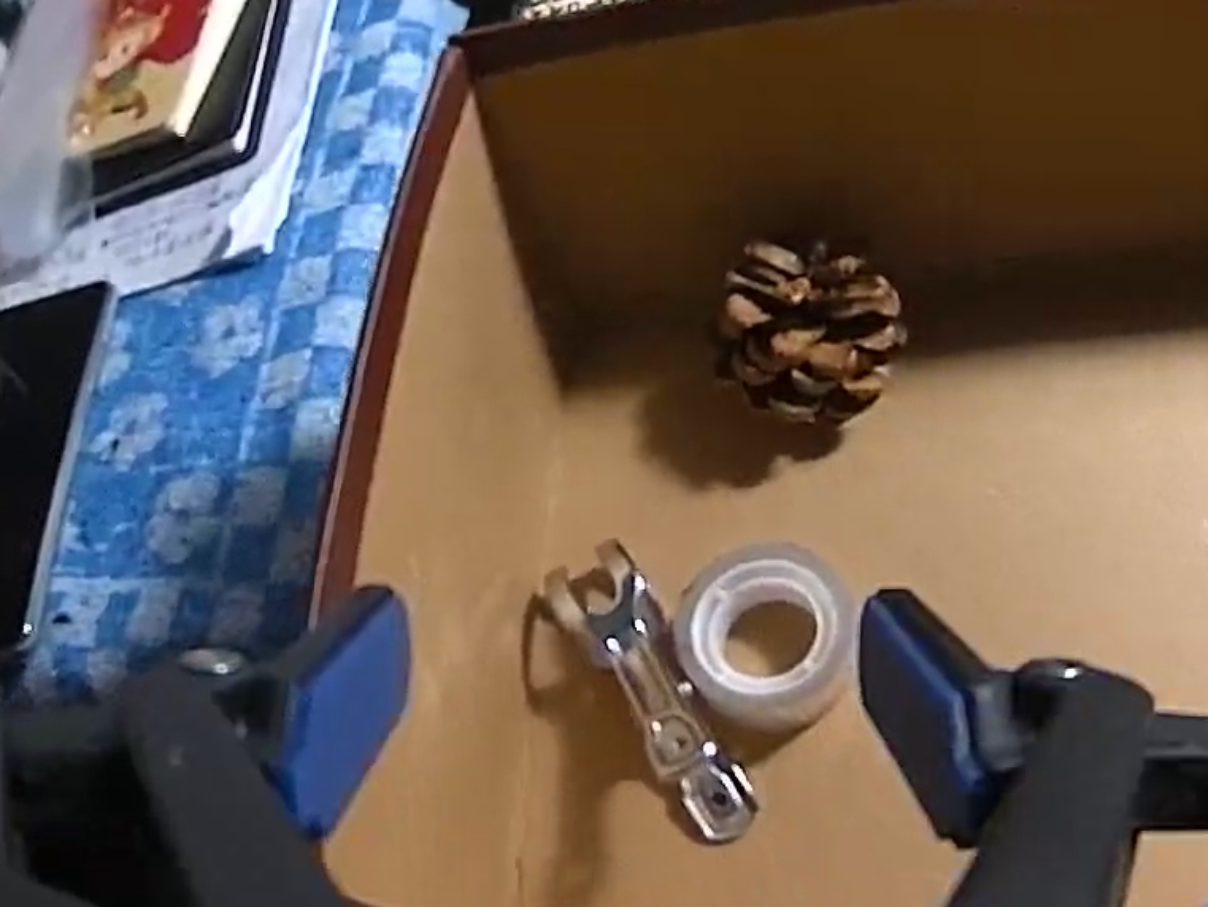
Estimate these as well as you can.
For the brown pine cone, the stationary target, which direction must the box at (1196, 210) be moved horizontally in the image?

Left

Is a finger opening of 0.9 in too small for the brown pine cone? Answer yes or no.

Yes

